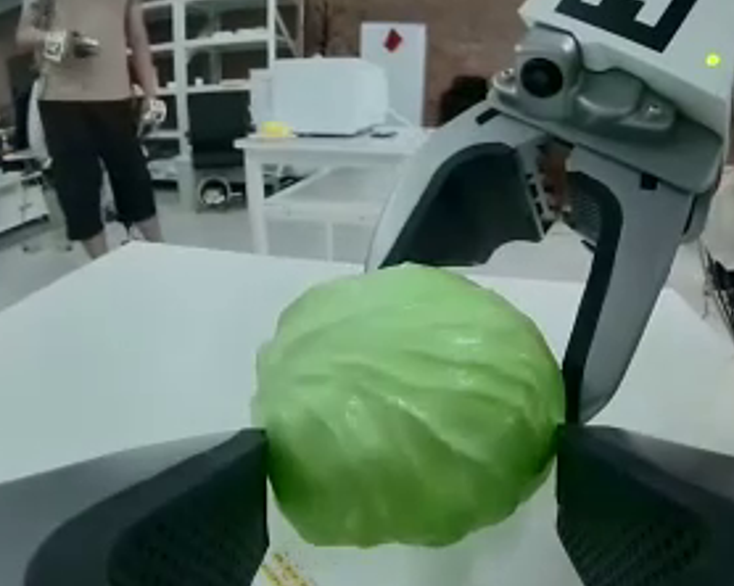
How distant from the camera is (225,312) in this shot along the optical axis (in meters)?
0.33

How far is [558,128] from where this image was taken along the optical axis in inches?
5.40

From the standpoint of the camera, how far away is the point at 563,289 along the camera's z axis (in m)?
0.35

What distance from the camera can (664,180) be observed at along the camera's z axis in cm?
11.3

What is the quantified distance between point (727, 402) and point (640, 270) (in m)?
0.18

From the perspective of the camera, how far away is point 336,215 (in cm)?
134.6

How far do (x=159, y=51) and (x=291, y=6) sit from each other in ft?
4.63

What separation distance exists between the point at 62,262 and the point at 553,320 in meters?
2.99

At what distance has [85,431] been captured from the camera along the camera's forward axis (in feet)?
0.68

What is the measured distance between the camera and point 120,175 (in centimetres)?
176.4

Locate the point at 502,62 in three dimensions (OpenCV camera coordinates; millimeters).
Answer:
(1242, -2144, 3191)

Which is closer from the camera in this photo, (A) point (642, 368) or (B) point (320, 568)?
(B) point (320, 568)

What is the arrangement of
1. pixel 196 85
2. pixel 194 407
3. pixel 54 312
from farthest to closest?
pixel 196 85 → pixel 54 312 → pixel 194 407

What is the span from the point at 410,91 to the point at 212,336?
3177mm

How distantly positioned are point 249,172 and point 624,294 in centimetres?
135.3

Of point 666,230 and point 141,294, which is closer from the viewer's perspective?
point 666,230

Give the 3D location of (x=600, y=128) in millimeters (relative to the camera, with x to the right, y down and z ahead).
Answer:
(86, -59, 124)

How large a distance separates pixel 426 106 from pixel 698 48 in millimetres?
3901

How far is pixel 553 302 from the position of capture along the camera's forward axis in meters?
0.33

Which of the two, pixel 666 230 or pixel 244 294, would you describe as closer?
pixel 666 230

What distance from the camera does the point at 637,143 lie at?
118 mm

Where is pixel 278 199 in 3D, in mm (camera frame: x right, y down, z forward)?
(-327, -336, 1428)

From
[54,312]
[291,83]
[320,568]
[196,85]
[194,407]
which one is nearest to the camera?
[320,568]
